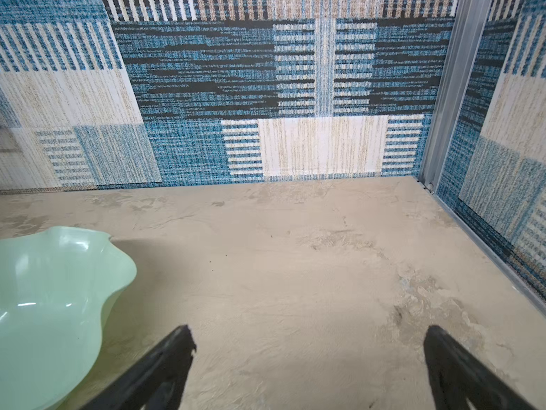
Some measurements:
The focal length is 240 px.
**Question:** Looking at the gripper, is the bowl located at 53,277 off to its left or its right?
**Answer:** left

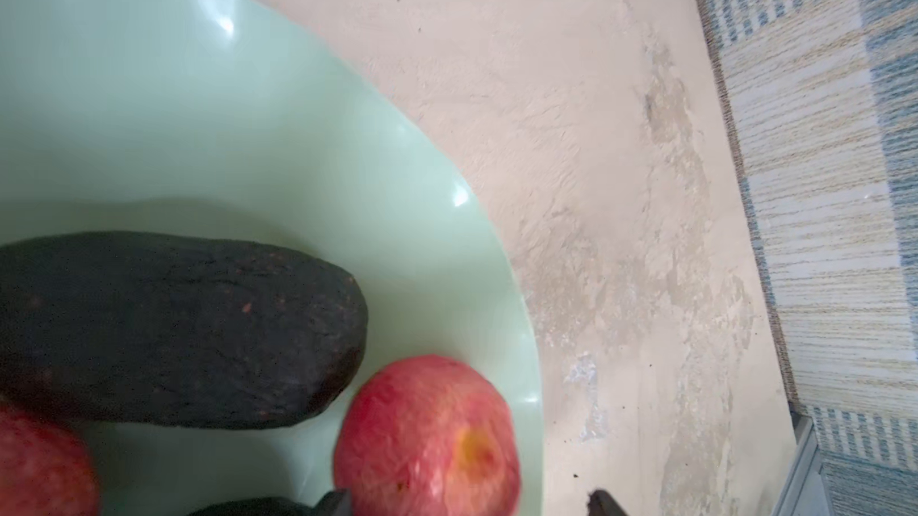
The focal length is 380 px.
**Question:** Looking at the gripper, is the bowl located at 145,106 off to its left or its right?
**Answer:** left

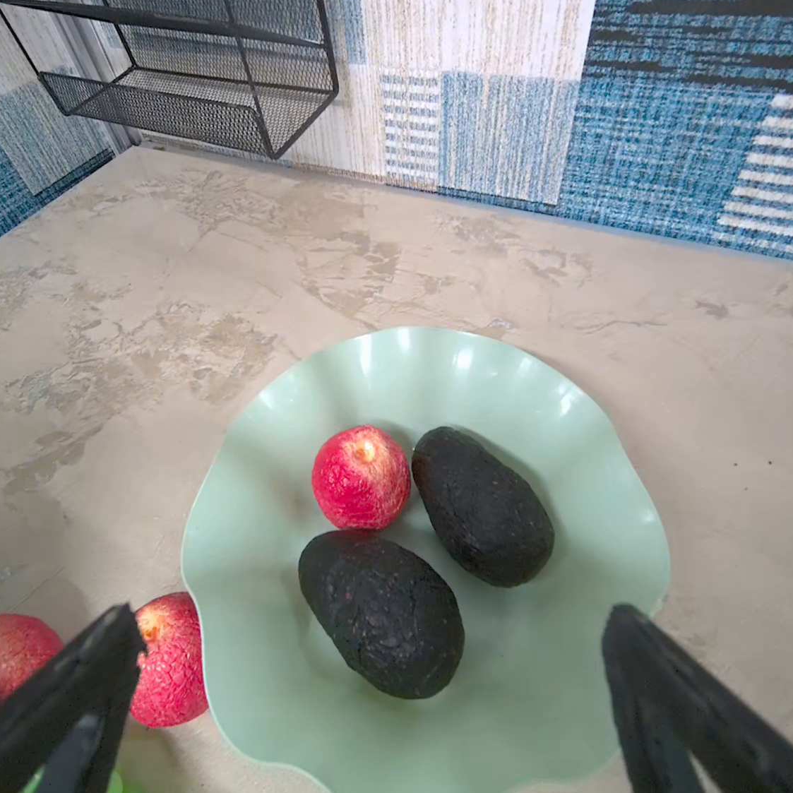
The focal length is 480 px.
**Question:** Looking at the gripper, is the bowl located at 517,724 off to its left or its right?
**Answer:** right

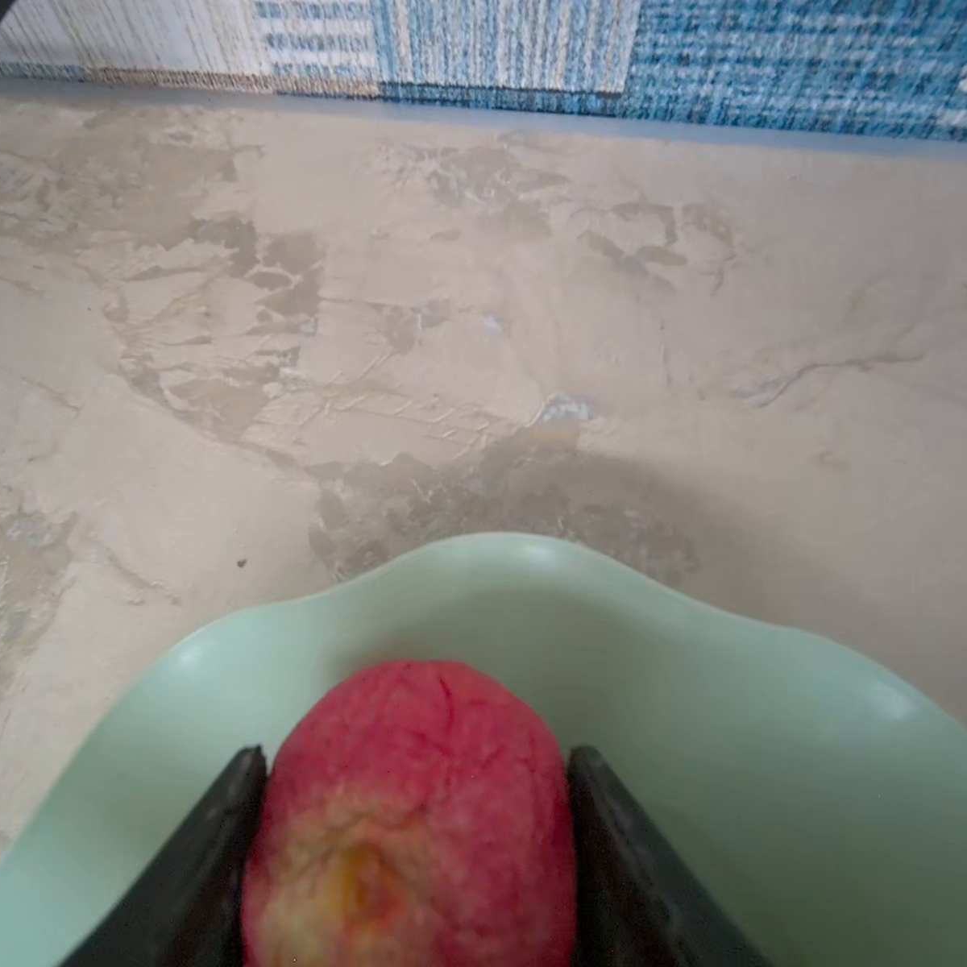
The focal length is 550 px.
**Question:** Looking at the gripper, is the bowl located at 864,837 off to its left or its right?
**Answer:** right

